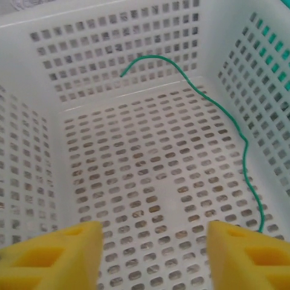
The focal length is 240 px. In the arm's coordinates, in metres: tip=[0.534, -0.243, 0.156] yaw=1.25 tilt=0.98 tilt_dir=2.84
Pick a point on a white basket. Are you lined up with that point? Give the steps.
White basket: pixel (15, 151)
Where the gripper would land if lowered straight down: (157, 261)
Offset right in the image ~ -0.111 m
Offset up in the image ~ 0.073 m
Image right, in the arm's axes = (cos(yaw), sin(yaw)) = (cos(1.25), sin(1.25)) = (0.315, 0.949)
Image up, in the arm's axes = (-sin(yaw), cos(yaw)) = (-0.949, 0.315)
Move = offset right * image right + offset up * image up = -0.111 * (0.315, 0.949) + 0.073 * (-0.949, 0.315) = (-0.104, -0.082) m
Target = tip + move = (0.534, -0.243) + (-0.104, -0.082) = (0.430, -0.325) m
Length of the move = sqrt((-0.104)**2 + (-0.082)**2) = 0.132 m
Lined up (within 0.02 m)? 0.132 >= 0.02, so no
